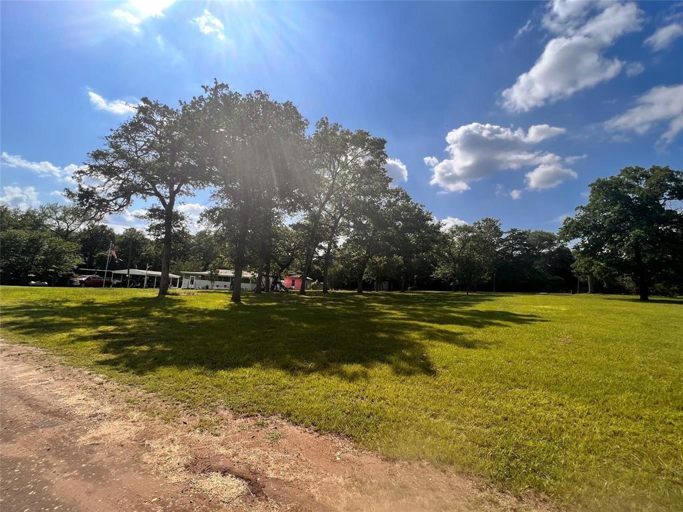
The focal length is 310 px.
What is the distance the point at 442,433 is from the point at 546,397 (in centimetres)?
219

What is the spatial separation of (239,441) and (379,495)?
162 cm

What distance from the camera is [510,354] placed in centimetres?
702

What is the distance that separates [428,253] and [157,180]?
128 feet

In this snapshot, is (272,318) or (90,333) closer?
(90,333)

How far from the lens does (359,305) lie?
2094cm

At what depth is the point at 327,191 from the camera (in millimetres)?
30547

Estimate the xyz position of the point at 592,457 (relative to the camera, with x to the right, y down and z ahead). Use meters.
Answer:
(2.55, 2.04, 3.18)

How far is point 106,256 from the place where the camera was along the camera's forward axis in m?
61.8

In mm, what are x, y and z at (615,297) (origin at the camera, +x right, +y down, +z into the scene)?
(31695, 4826, 36188)

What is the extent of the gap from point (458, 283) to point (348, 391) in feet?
178

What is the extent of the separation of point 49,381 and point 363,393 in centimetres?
520

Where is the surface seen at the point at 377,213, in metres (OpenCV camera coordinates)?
(3.66, -4.34, 31.52)

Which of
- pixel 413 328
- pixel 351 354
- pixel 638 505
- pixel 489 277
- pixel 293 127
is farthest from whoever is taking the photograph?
pixel 489 277

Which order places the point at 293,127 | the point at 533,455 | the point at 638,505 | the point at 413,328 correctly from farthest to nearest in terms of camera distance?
the point at 293,127
the point at 413,328
the point at 533,455
the point at 638,505

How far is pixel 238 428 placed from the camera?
370 centimetres

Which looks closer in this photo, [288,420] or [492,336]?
[288,420]

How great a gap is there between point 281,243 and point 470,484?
2955 centimetres

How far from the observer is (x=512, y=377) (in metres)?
5.51

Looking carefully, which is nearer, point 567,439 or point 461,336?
point 567,439

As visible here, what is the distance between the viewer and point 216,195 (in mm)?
19953

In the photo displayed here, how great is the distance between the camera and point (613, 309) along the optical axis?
61.0 ft

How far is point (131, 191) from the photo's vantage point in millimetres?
21453
